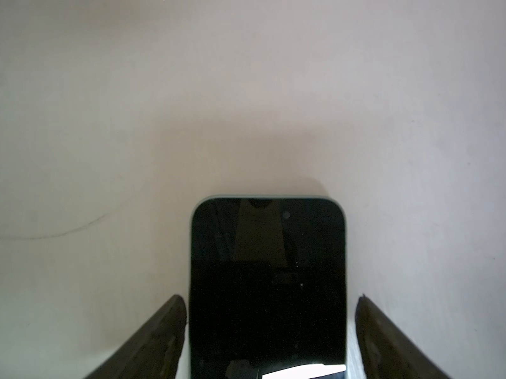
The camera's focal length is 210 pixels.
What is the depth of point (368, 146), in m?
0.108
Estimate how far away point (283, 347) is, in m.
0.100
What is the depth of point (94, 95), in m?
0.100
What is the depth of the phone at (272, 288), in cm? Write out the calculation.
Physical size ≈ 7.3 cm
Edge pixels: (190, 288), (345, 288)
Apparent size = 345 - 190 = 155 px
Depth = focal length · physical size / apparent size = 210 · 7.3 / 155 = 9.9 cm
